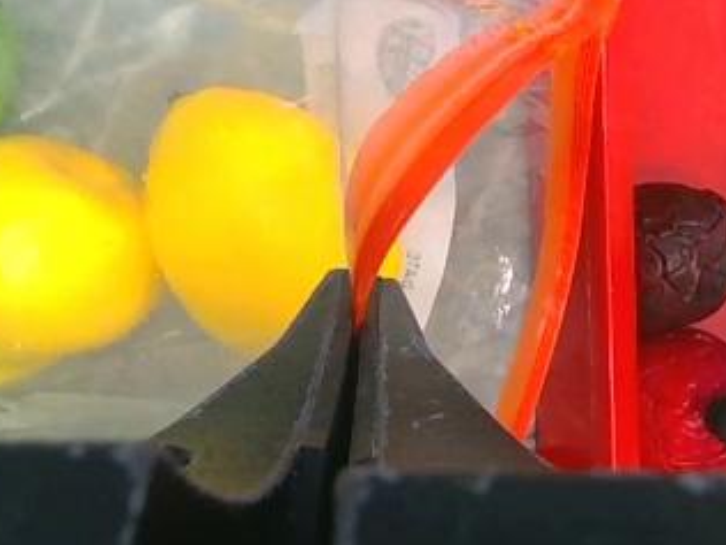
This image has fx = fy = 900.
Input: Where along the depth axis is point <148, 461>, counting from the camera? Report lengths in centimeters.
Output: 3.8 cm
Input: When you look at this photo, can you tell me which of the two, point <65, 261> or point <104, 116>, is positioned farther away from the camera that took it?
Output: Point <104, 116>
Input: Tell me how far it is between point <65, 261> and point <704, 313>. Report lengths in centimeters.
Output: 26.0 cm
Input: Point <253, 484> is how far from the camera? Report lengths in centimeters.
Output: 7.0 cm
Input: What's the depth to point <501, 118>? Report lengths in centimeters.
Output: 39.2 cm
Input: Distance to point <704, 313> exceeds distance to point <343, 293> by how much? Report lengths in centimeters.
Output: 24.2 cm
